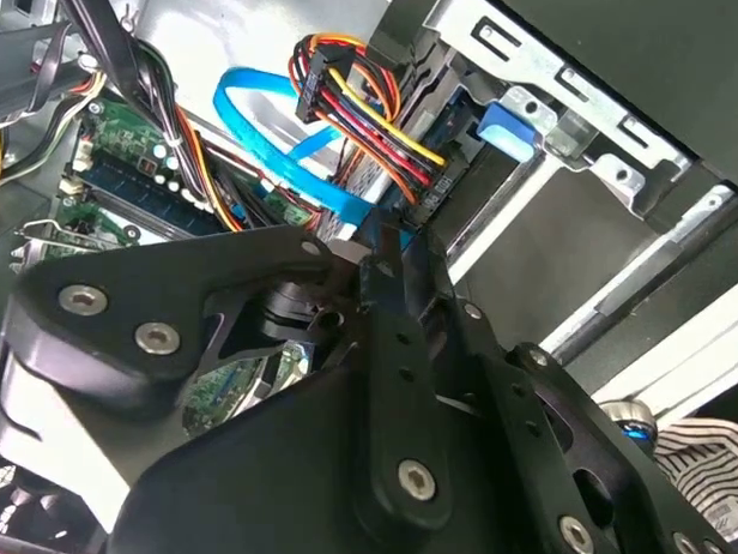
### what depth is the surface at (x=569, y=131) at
139 mm

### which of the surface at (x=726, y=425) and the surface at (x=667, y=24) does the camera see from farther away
the surface at (x=726, y=425)

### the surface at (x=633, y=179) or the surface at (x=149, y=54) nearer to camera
the surface at (x=633, y=179)

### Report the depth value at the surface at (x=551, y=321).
184 mm

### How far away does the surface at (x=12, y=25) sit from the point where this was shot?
190 mm

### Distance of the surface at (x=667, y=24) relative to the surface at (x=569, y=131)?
37 mm

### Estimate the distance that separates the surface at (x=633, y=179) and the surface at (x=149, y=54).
208 mm

